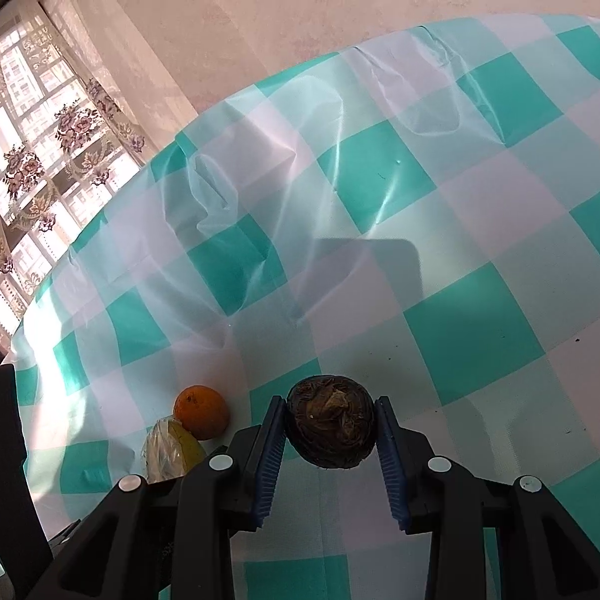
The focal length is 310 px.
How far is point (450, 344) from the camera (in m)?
0.144
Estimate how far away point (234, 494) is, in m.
0.066
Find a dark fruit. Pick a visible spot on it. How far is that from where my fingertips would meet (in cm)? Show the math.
Where the fingertips would meet: at (331, 415), depth ≈ 12.9 cm
Dark fruit: at (331, 412), depth ≈ 10.2 cm
Ahead = object depth − fingertip depth = 10.2 − 12.9 = -2.7 cm
Right of the fingertips ≈ 0.0 cm
Down from the fingertips ≈ -0.9 cm
Straight-line distance = √(ahead² + right² + down²) = √((-2.7)² + 0.0² + (-0.9)²) = 2.8 cm
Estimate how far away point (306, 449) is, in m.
0.107
